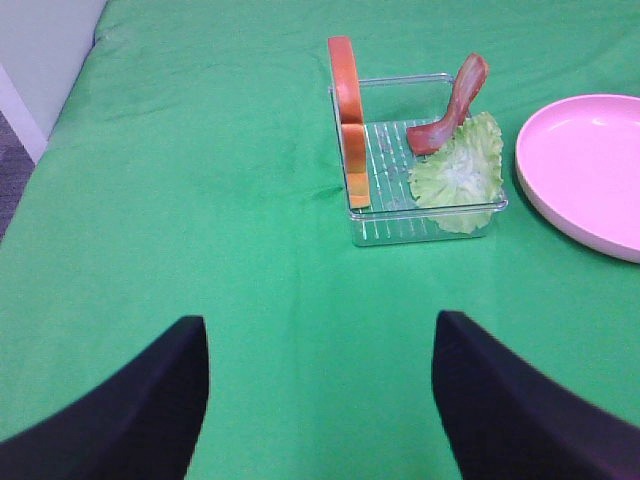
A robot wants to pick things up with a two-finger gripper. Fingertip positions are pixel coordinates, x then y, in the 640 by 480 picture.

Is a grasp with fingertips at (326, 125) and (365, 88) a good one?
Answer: No

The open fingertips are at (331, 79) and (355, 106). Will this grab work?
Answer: No

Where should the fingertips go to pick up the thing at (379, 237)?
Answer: [[313, 124], [382, 94]]

